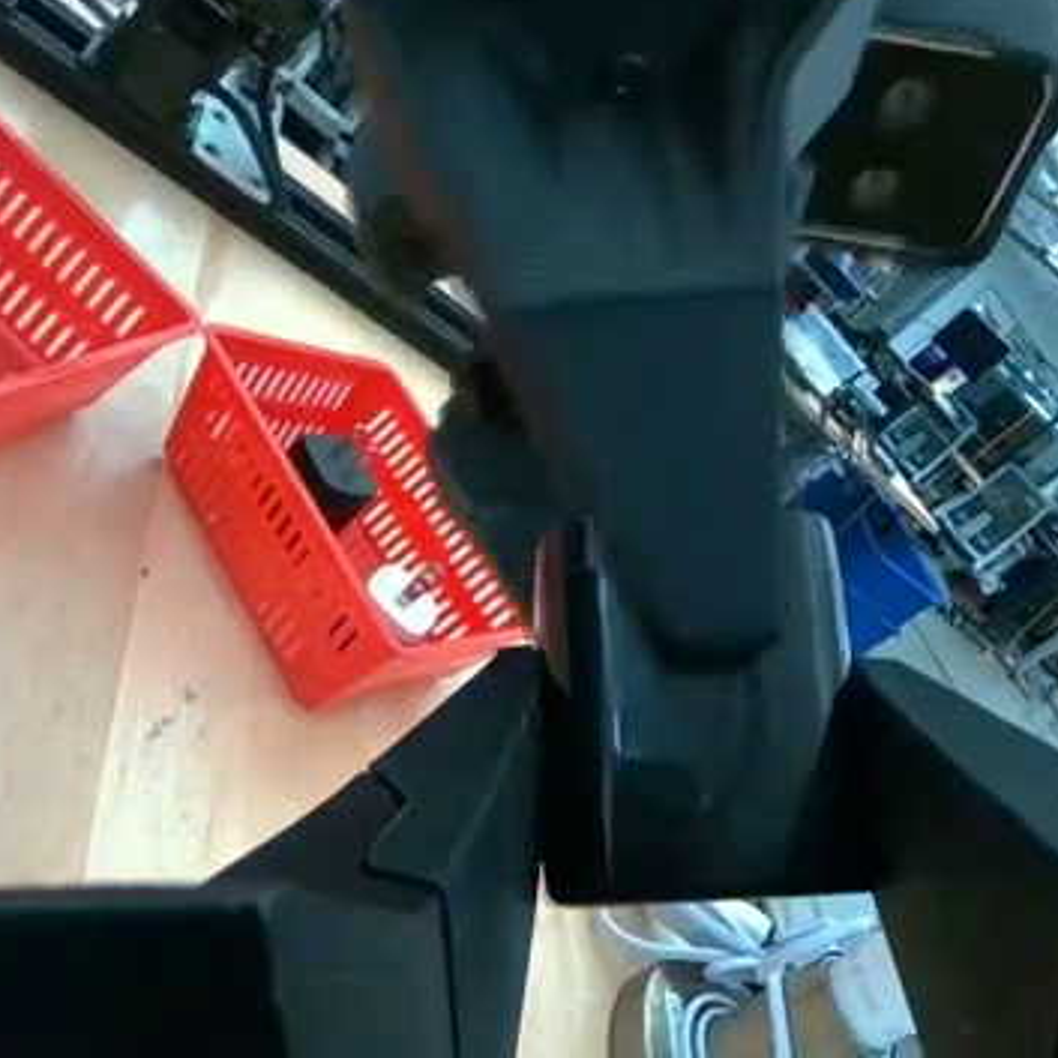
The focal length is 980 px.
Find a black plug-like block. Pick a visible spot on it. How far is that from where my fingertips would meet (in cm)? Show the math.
Where the fingertips would meet: at (691, 691), depth ≈ 10.9 cm
Black plug-like block: at (331, 460), depth ≈ 39.7 cm
Ahead = object depth − fingertip depth = 39.7 − 10.9 = 28.8 cm
Right of the fingertips ≈ -11.9 cm
Down from the fingertips ≈ -4.5 cm
Distance = √(ahead² + right² + down²) = √(28.8² + (-11.9)² + (-4.5)²) = 31.5 cm
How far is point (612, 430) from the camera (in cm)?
9.3
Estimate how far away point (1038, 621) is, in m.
4.774
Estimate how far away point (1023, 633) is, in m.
4.801
